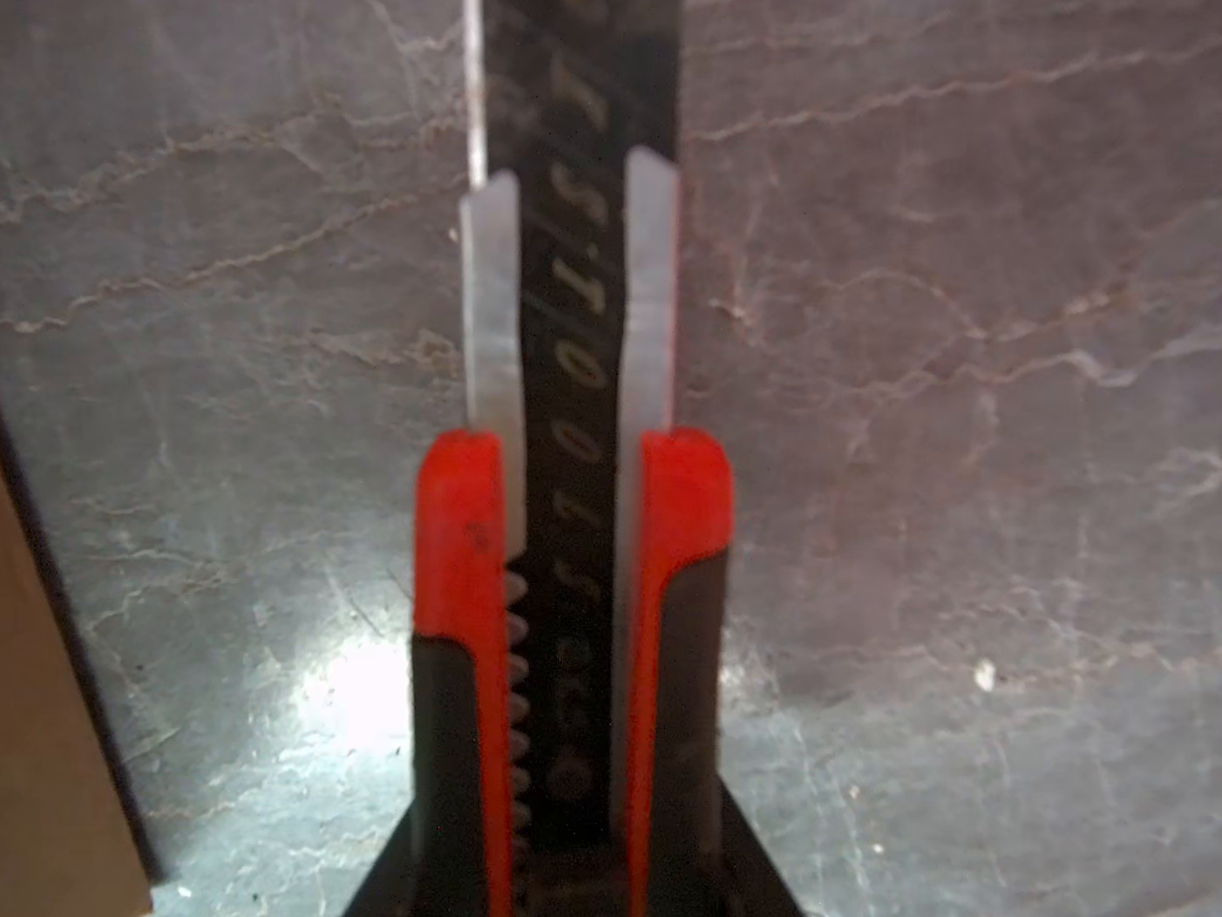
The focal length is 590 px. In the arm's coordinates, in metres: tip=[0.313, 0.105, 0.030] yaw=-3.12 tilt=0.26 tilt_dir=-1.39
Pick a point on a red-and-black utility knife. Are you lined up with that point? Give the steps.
Red-and-black utility knife: at (573, 879)
Going straight down, the gripper lands at: (558, 726)
Error right in the image ≈ 0.003 m
Error up in the image ≈ 0.015 m, ignoring height (the point only appears below the landing spot because of the viewpoint)
Image right, in the arm's axes = (cos(yaw), sin(yaw)) = (cos(-3.12), sin(-3.12)) = (-1.000, -0.022)
Image up, in the arm's axes = (-sin(yaw), cos(yaw)) = (0.022, -1.000)
Move = error right × image right + error up × image up = 0.003 × (-1.000, -0.022) + 0.015 × (0.022, -1.000) = (-0.003, -0.015) m
Target = tip + move = (0.313, 0.105) + (-0.003, -0.015) = (0.310, 0.090) m
Distance to move = √((-0.003)² + (-0.015)²) = 0.015 m
Lined up (within 0.02 m)? 0.015 < 0.02, so yes
